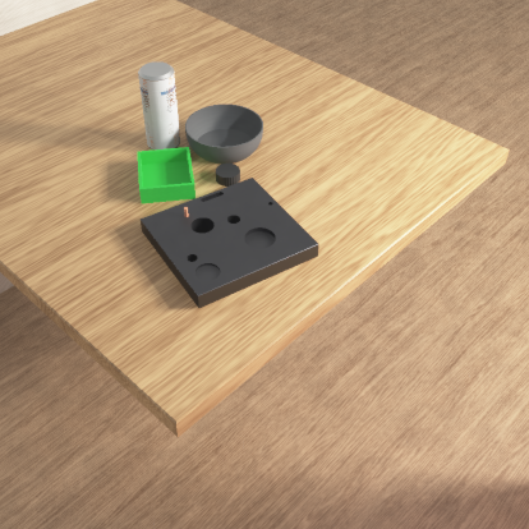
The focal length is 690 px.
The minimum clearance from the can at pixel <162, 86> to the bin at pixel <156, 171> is 2.5 cm.
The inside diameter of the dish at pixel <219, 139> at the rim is 11.9 cm.
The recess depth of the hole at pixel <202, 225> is 2.1 cm.
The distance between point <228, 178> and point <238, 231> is 12.9 cm.
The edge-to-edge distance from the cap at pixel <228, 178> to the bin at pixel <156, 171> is 3.4 cm.
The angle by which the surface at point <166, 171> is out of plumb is 90 degrees.
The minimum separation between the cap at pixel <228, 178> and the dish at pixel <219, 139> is 0.9 cm.
